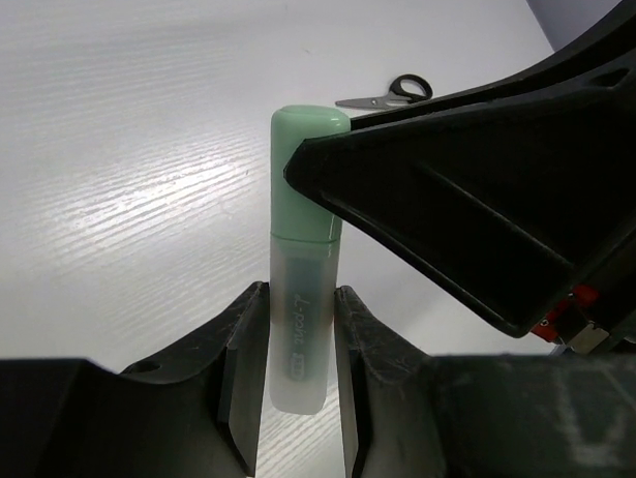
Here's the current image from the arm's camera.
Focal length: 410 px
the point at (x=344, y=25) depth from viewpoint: 37.4cm
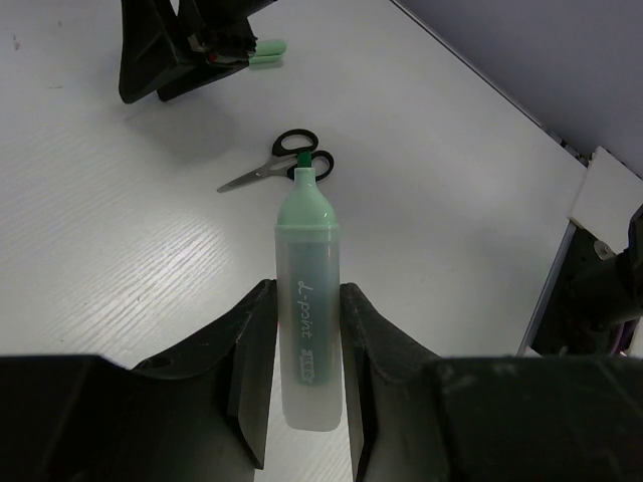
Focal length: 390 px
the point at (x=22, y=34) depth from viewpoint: 33.2cm
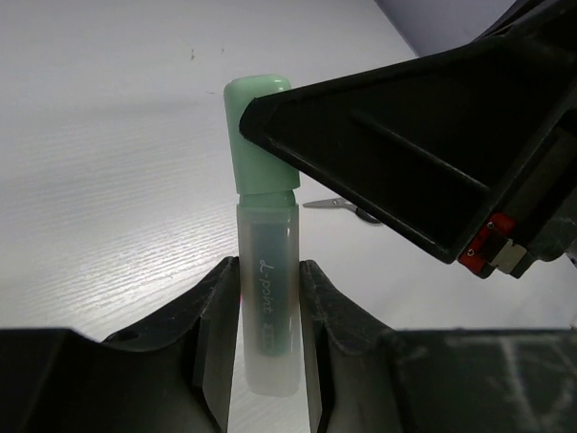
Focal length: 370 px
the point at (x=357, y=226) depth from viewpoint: 40.9cm
